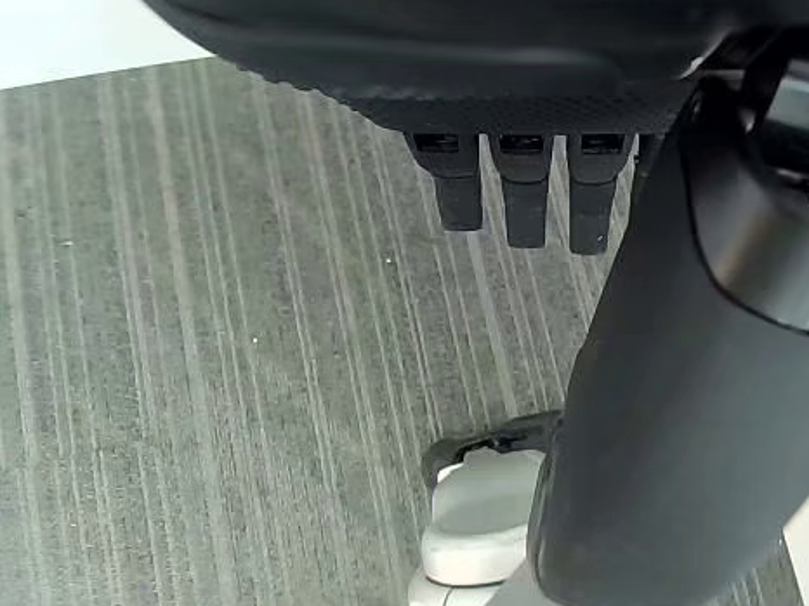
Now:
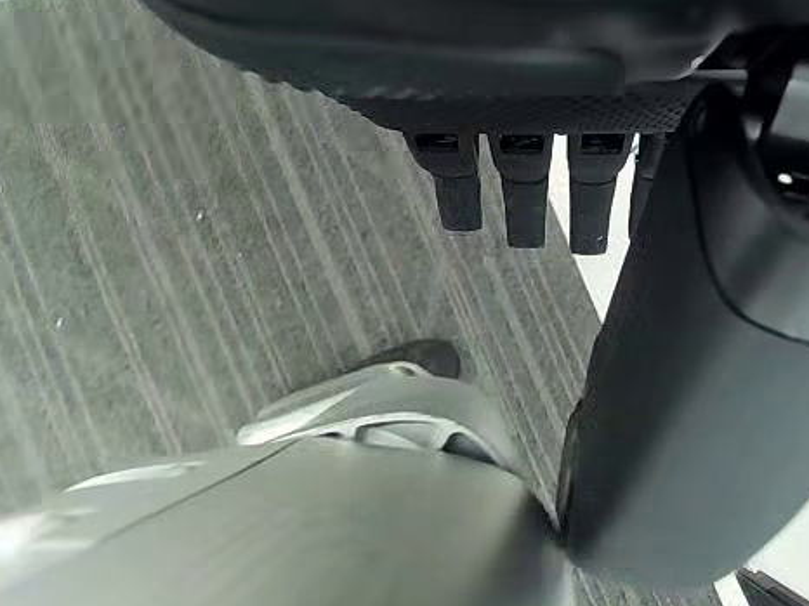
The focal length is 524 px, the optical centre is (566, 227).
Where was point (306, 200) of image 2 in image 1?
[479, 258]
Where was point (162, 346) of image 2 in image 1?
[336, 375]
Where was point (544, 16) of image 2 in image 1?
on the gripper
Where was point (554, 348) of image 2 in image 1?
hidden
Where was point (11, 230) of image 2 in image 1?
[231, 249]
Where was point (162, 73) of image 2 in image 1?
[377, 129]
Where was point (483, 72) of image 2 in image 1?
on the gripper
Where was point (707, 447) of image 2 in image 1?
moved
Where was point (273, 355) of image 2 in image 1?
[429, 401]
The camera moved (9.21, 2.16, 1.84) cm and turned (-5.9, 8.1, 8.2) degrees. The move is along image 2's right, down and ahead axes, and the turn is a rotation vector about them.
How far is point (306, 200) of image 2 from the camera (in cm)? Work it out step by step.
In image 1: (479, 258)
Lens distortion: small
With the camera's turn undone = (479, 258) rotated by (5.9, -8.1, -8.2) degrees = (403, 222)
Shift in x = 403 - 306 = 97 px
Pixels from centre = 403 - 566 = -163 px
Depth = (focal length * move right - pixels from centre * move ahead) / shift = (524 * 9.21 - (-163) * 1.84) / 97 = (4826.04 - (-299.92)) / 97 = 5125.96 / 97 = 52.8 cm
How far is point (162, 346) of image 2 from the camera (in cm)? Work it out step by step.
In image 1: (336, 375)
Lens distortion: small
With the camera's turn undone = (336, 375) rotated by (5.9, -8.1, -8.2) degrees = (271, 365)
Shift in x = 271 - 162 = 109 px
Pixels from centre = 271 - 566 = -295 px
Depth = (focal length * move right - pixels from centre * move ahead) / shift = (524 * 9.21 - (-295) * 1.84) / 109 = (4826.04 - (-542.8)) / 109 = 5368.84 / 109 = 49.3 cm
